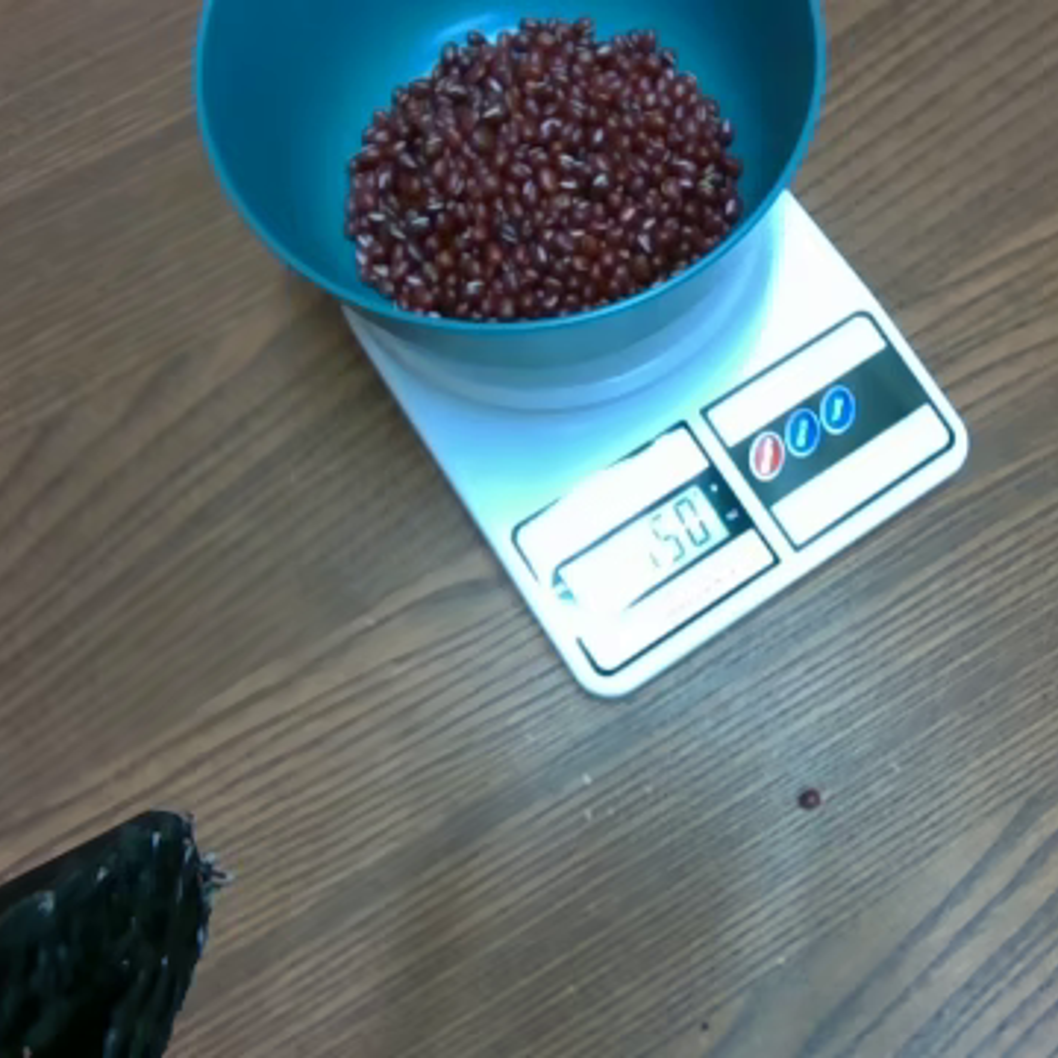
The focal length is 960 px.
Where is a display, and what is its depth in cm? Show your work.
Position in the image: (662, 542)
Edges: (576, 598), (714, 508)
Span in the image = sqrt((714 - 576)^2 + (598 - 508)^2) = 165 px
Physical span: about 5.2 cm
Depth = focal length * physical span / span in the image = 960 * 5.2 / 165 = 30.3 cm
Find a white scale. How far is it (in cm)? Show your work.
Position in the image: (671, 480)
Edges: (474, 514), (852, 271)
Span in the image = sqrt((852 - 474)^2 + (514 - 271)^2) = 449 px
Physical span: about 15.1 cm
Depth = focal length * physical span / span in the image = 960 * 15.1 / 449 = 32.3 cm
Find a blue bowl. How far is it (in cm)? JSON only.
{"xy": [304, 60], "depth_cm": 28.3}
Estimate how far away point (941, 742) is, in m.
0.306
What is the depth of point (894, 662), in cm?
31.2
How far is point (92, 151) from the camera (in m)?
0.362
